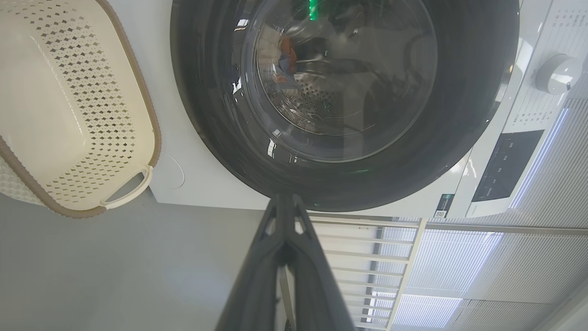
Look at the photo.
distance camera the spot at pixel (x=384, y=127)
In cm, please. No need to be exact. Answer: 41 centimeters
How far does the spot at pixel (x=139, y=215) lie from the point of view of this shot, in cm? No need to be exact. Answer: 57 centimeters
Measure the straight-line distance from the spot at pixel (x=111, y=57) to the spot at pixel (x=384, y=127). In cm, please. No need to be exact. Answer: 45 centimeters
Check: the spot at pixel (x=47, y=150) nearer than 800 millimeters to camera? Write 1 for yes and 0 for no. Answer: 1
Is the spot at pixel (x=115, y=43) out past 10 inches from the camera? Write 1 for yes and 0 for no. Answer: 1
